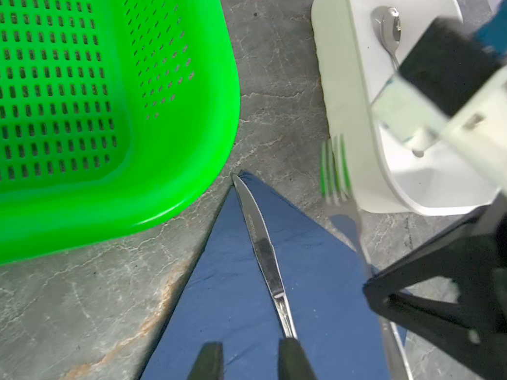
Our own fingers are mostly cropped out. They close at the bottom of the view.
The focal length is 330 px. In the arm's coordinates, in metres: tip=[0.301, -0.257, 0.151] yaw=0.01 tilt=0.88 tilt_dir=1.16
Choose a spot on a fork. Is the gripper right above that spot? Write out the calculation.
Fork: pixel (334, 173)
Going straight down, the gripper lands at: (241, 363)
Gap right in the image ~ 0.159 m
Gap up in the image ~ 0.113 m
Image right, in the arm's axes = (cos(yaw), sin(yaw)) = (cos(0.01), sin(0.01)) = (1.000, 0.010)
Image up, in the arm's axes = (-sin(yaw), cos(yaw)) = (-0.010, 1.000)
Move = gap right * image right + gap up * image up = 0.159 * (1.000, 0.010) + 0.113 * (-0.010, 1.000) = (0.158, 0.115) m
New position = tip + move = (0.301, -0.257) + (0.158, 0.115) = (0.459, -0.142) m
Distance to move = sqrt(0.158**2 + 0.115**2) = 0.195 m
Lined up (within 0.02 m)? 0.195 >= 0.02, so no
